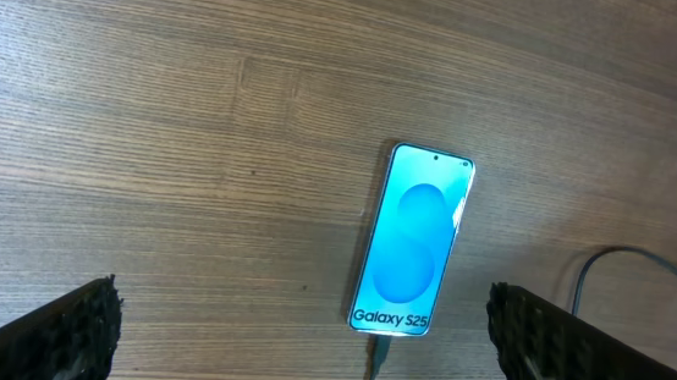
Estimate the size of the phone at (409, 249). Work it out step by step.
Actual size ≈ 14.7 cm
Edge pixels: (387, 334), (436, 150)
Apparent size = sqrt((436 - 387)^2 + (334 - 150)^2) = 190 px
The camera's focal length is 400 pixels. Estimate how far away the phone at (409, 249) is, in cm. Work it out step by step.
Depth = focal length * actual size / apparent size = 400 * 14.7 / 190 = 30.9 cm
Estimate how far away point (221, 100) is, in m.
0.256
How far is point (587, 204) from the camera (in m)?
0.352
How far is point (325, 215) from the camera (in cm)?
28.7
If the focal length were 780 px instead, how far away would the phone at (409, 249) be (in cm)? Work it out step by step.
Depth = focal length * actual size / apparent size = 780 * 14.7 / 190 = 60.3 cm
